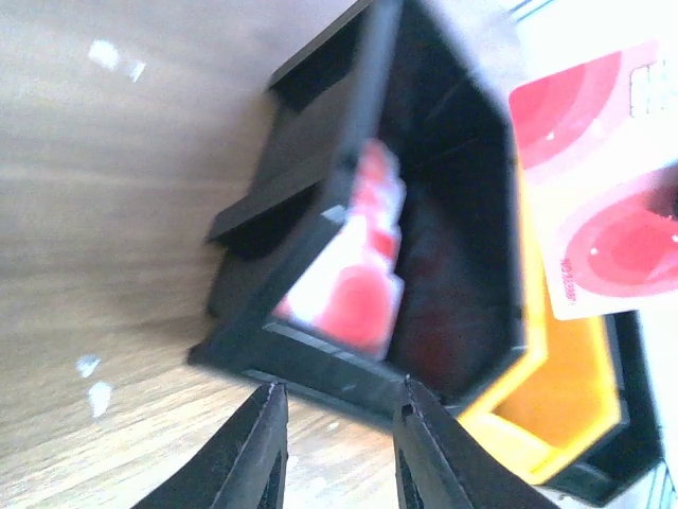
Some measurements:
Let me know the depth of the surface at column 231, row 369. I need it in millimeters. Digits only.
125
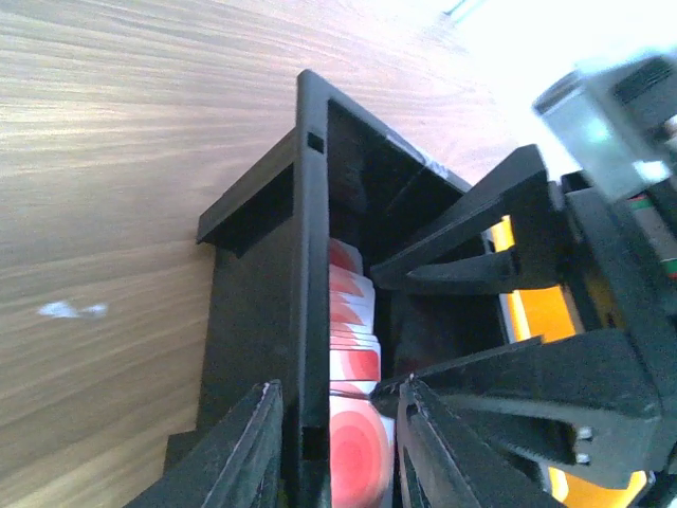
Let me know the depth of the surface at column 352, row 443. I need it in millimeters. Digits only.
177
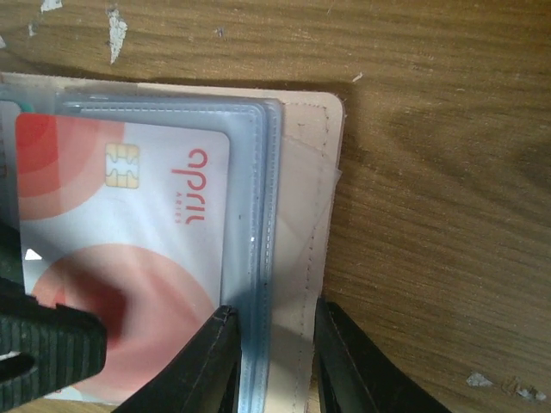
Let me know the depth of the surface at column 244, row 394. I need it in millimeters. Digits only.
101
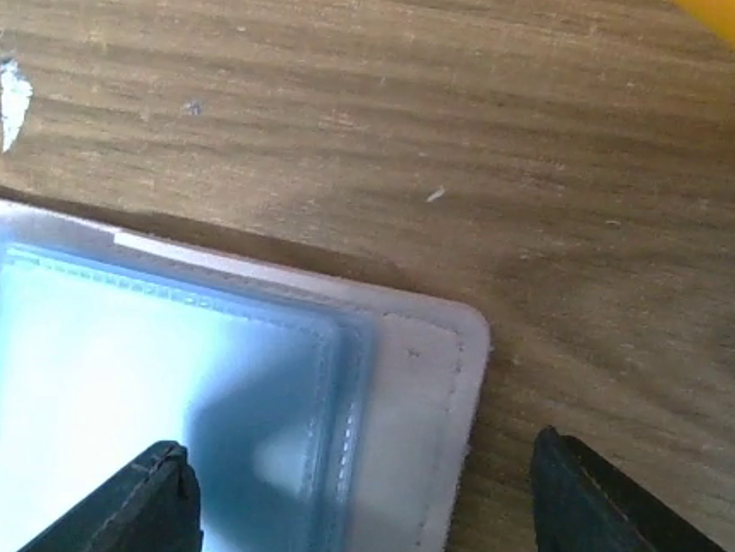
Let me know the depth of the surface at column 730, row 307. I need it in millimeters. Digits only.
90
